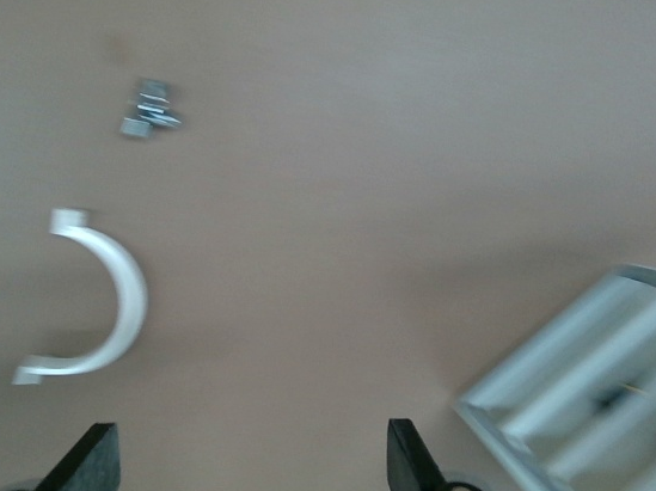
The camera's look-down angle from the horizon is 73°.
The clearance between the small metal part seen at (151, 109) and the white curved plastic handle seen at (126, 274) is 9.0 centimeters.
